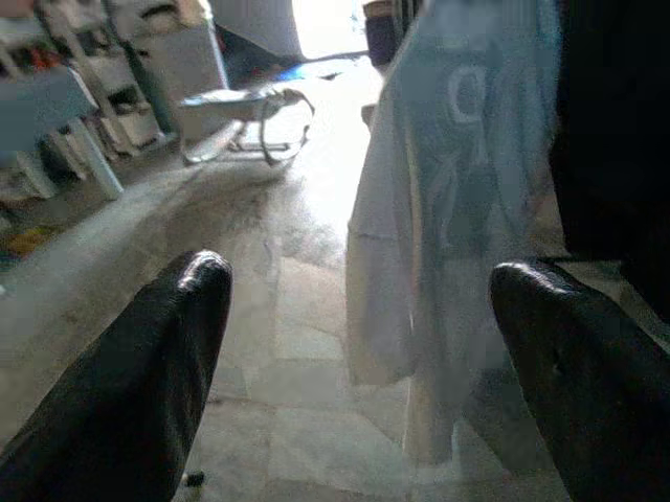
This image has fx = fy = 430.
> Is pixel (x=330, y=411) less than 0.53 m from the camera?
No.
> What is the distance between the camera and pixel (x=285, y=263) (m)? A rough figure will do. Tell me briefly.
About 1.30 m.
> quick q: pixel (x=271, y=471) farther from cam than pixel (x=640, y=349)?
Yes.
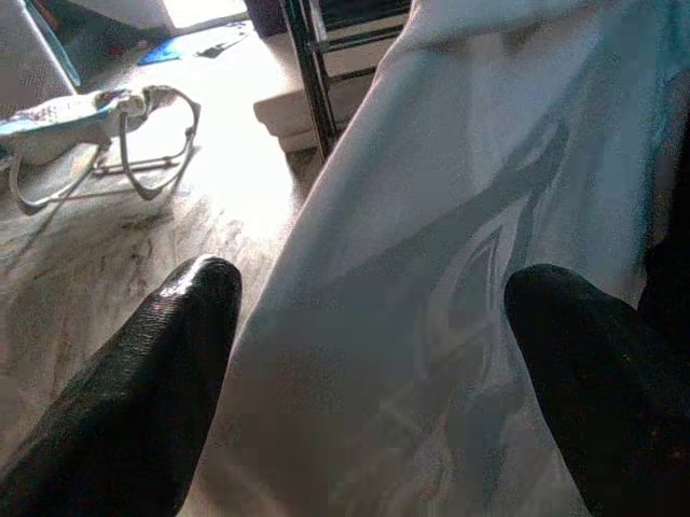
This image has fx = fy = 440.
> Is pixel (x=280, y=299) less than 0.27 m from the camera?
Yes.
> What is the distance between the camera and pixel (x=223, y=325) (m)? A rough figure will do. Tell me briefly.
About 0.09 m.
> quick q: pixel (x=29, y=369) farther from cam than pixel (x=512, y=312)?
Yes.
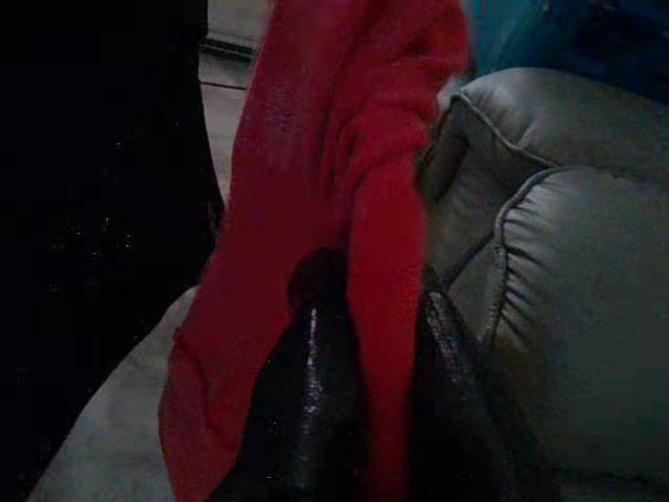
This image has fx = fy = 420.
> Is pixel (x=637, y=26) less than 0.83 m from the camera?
Yes.
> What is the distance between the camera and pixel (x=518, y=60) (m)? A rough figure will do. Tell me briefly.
About 0.53 m.
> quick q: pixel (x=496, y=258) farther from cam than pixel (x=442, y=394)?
Yes.
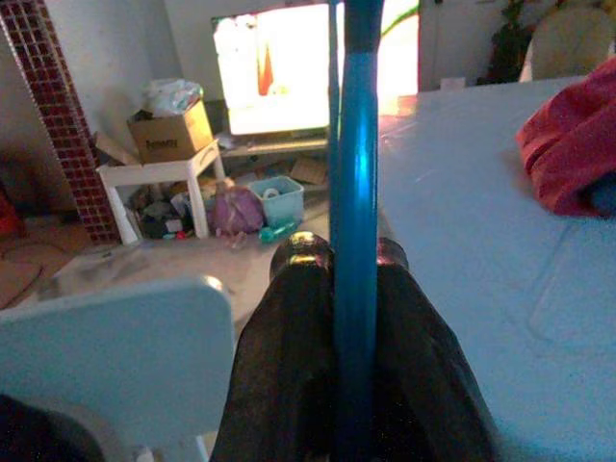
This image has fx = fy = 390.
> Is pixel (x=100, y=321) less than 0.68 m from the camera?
Yes.
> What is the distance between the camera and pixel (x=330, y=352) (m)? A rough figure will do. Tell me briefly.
About 0.06 m.
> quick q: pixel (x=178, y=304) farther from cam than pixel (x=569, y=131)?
Yes.
